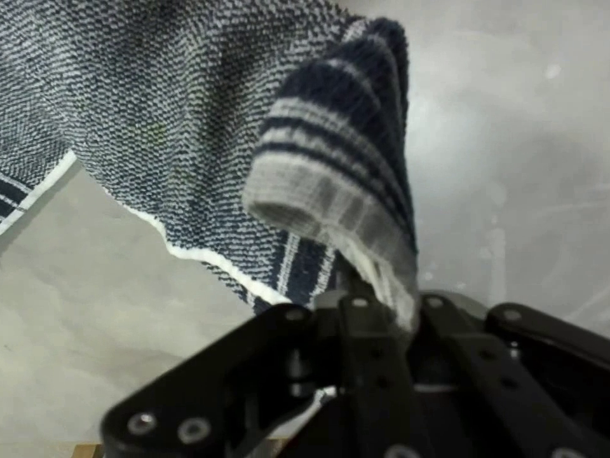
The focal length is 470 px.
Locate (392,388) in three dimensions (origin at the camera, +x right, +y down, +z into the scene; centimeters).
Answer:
(1.6, 3.0, 8.8)

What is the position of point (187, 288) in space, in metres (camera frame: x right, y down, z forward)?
(-0.104, 0.052, 0.406)

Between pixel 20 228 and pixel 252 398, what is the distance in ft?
1.173

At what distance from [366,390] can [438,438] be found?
0.049 feet

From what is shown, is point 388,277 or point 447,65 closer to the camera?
point 388,277

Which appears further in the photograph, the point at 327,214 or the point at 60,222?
the point at 60,222

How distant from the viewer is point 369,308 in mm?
125

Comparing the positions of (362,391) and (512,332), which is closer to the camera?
(362,391)

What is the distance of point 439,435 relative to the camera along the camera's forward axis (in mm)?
85

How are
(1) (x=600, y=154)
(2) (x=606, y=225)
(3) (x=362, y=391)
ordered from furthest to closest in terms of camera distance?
(2) (x=606, y=225) → (1) (x=600, y=154) → (3) (x=362, y=391)

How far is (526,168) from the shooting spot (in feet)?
1.102

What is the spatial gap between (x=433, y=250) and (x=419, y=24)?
0.169 m

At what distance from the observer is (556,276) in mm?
384

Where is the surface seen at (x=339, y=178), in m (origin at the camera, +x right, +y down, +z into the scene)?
(0.010, -0.015, 0.137)

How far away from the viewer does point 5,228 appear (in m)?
0.377

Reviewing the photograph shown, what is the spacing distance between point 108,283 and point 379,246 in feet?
1.100

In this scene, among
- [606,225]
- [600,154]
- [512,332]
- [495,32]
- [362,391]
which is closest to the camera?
[362,391]

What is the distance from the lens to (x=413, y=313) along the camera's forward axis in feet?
0.409

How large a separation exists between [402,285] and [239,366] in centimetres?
5.9

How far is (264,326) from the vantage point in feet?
0.375

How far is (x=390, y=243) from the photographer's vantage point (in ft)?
0.456

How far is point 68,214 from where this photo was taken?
1.216 feet

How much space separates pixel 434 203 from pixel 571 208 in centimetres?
9.9
